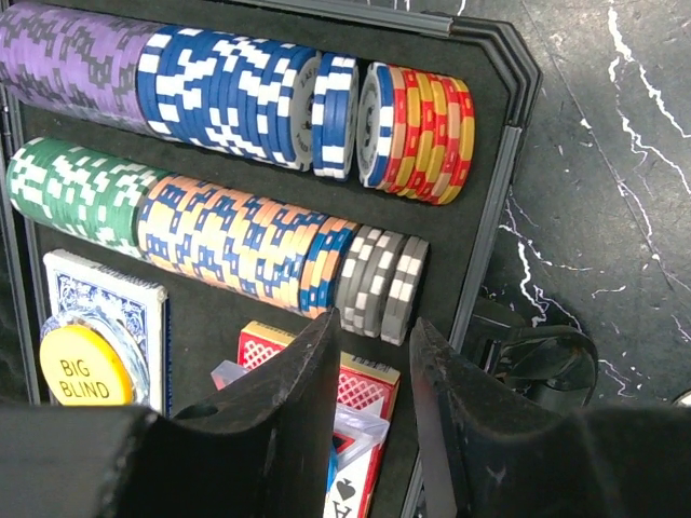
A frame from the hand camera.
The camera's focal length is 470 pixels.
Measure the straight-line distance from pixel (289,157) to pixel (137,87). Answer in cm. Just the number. 5.6
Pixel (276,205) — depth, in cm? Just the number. 16.9
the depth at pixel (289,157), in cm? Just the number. 15.1
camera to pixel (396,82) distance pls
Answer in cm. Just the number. 13.6
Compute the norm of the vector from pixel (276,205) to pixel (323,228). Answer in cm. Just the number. 2.1
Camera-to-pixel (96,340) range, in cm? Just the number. 20.8
